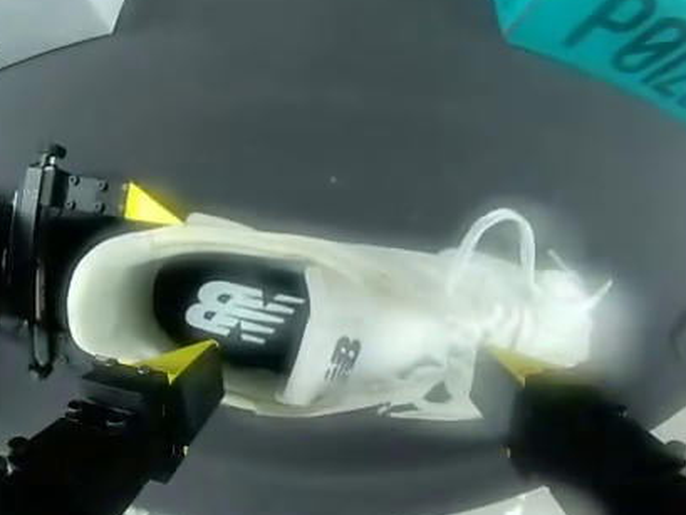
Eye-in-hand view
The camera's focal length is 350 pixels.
The distance from the camera to the dark insole at 239,307 is 180 millimetres.
The depth of pixel 567,450 is 58 millimetres.
The photo places pixel 228,327 at a depth of 179 millimetres.
The distance from the camera to pixel 267,34 is 224 millimetres.
From the lens, pixel 79,54 is about 206 millimetres away.
Pixel 368,27 appears at a camera distance of 233 millimetres.
